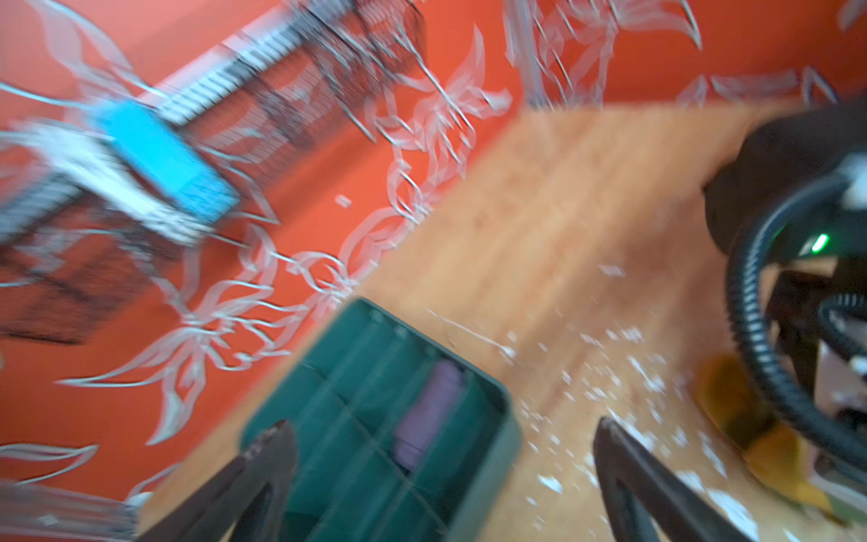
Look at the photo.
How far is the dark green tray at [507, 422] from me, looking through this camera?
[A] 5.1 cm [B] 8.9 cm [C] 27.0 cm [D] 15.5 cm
[C] 27.0 cm

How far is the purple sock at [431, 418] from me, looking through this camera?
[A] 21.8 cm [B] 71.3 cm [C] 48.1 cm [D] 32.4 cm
[D] 32.4 cm

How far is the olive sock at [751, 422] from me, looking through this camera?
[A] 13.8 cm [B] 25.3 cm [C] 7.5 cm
[B] 25.3 cm

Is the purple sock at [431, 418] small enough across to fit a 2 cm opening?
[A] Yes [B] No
[B] No

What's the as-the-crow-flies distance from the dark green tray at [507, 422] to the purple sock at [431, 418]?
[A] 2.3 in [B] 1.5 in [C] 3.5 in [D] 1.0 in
[C] 3.5 in

